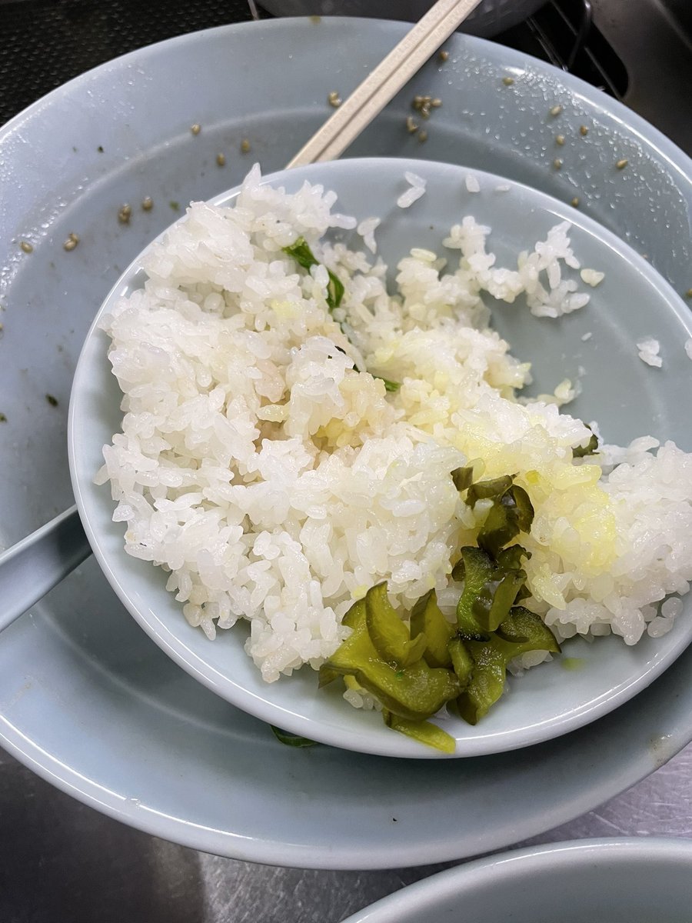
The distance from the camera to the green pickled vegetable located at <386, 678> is 25 cm.
